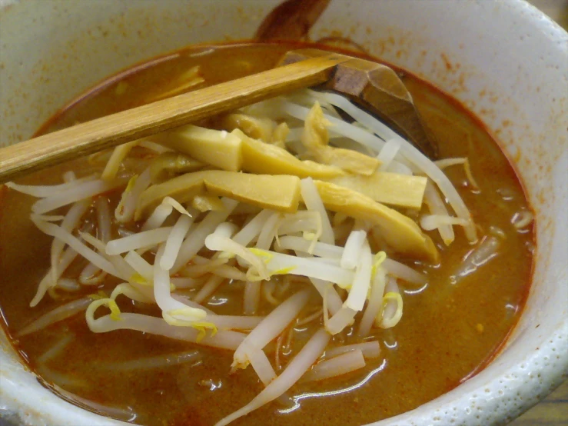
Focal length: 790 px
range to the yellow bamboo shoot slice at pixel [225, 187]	26 centimetres
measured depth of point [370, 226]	27 centimetres
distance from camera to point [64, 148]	24 centimetres
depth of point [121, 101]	32 centimetres
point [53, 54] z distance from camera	30 centimetres
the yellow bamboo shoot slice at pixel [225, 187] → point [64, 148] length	5 centimetres
